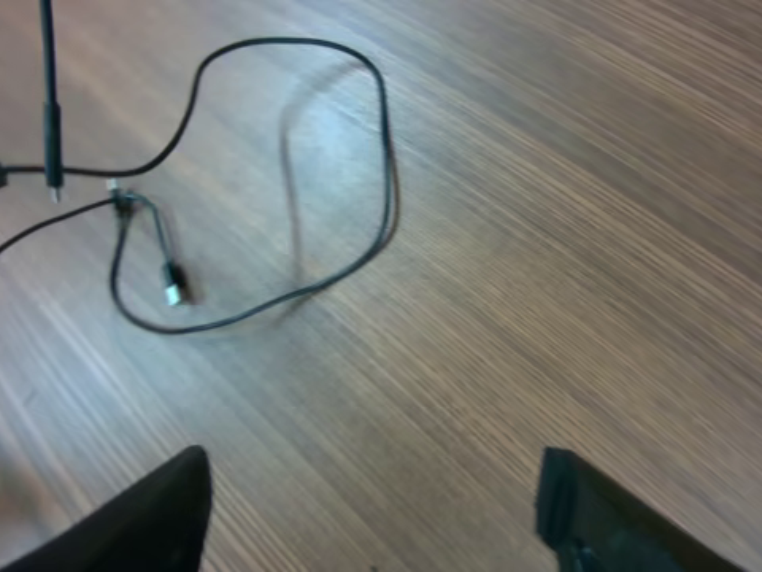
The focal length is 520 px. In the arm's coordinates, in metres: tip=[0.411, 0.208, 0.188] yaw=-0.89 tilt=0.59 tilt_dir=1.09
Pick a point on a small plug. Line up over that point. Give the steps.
Small plug: at (177, 286)
Going straight down, the gripper lands at: (475, 384)
Error right in the picture ≈ -0.200 m
Error up in the picture ≈ 0.059 m
Picture right, in the arm's axes = (cos(yaw), sin(yaw)) = (cos(-0.89), sin(-0.89)) = (0.629, -0.777)
Picture up, in the arm's axes = (-sin(yaw), cos(yaw)) = (0.777, 0.629)
Move = error right × picture right + error up × picture up = -0.200 × (0.629, -0.777) + 0.059 × (0.777, 0.629) = (-0.080, 0.193) m
New position = tip + move = (0.411, 0.208) + (-0.080, 0.193) = (0.331, 0.401) m
Distance to move = √((-0.080)² + 0.193²) = 0.209 m
Lined up before the move (within 0.02 m)? 0.209 ≥ 0.02, so no
